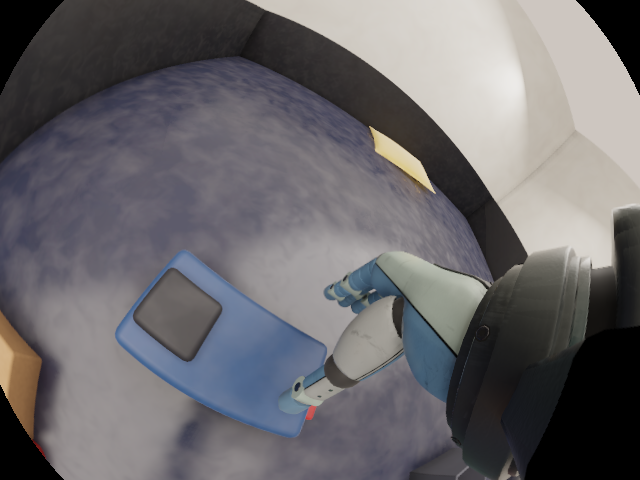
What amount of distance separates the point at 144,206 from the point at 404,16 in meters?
2.052

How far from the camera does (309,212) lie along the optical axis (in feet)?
1.056

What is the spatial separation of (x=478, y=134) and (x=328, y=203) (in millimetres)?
2225

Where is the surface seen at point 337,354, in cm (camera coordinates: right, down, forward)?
(0.7, 4.8, 7.9)

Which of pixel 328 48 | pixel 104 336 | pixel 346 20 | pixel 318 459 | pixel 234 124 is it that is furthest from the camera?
pixel 346 20

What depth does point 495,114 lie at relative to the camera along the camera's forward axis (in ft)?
4.335

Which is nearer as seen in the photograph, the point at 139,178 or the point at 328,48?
the point at 139,178

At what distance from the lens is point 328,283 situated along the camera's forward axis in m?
0.266

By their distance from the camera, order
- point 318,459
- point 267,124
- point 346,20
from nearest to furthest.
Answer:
1. point 318,459
2. point 267,124
3. point 346,20

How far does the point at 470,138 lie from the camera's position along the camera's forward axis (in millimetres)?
1595

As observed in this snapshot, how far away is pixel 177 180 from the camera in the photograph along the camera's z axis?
0.216 meters

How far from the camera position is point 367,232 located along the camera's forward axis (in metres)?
0.383

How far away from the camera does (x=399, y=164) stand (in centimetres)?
78.9

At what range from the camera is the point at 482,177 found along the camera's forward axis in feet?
6.192

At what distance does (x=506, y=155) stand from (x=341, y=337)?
2.785 metres

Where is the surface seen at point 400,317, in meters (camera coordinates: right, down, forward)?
(0.028, 0.027, 0.068)

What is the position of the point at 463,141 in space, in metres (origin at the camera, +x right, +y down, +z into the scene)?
(1.457, -1.000, 1.641)

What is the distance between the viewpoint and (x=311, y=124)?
545 millimetres

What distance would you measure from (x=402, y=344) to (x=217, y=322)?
0.117 meters

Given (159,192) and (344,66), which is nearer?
(159,192)

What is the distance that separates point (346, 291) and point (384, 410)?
0.194 metres

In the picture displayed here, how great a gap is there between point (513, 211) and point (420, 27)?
226.6 cm

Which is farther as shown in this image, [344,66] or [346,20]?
[346,20]
